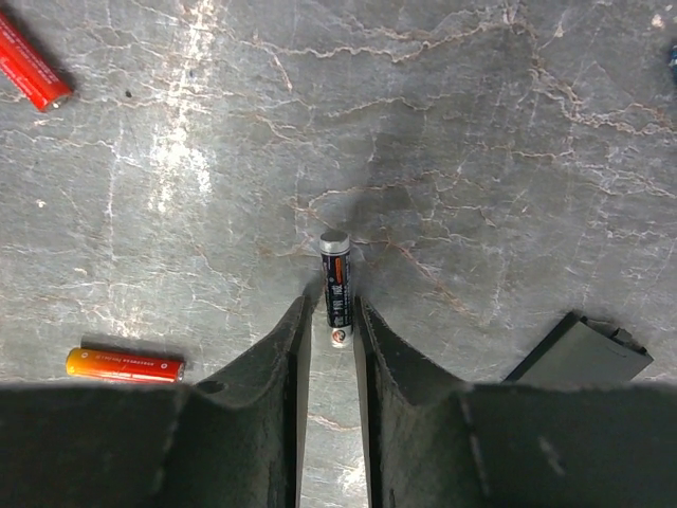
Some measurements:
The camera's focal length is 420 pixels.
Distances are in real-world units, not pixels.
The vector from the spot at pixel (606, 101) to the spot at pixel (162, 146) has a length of 0.132 meters.
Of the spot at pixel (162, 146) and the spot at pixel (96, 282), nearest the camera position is the spot at pixel (162, 146).
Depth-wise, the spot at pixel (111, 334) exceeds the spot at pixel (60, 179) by 0.028 meters.
